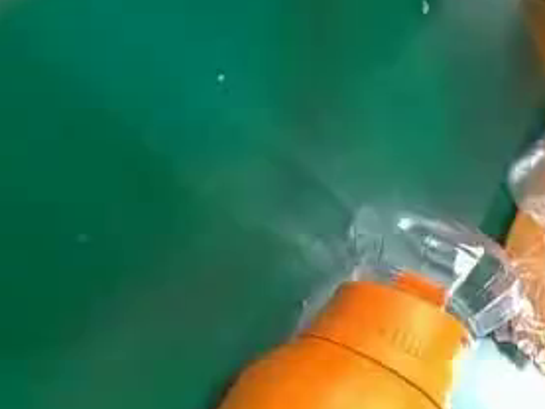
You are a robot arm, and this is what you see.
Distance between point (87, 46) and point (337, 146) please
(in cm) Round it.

11

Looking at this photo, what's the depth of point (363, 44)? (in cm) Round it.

29

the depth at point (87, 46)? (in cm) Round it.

22

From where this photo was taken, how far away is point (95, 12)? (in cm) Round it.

22

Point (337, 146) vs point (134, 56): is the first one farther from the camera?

yes

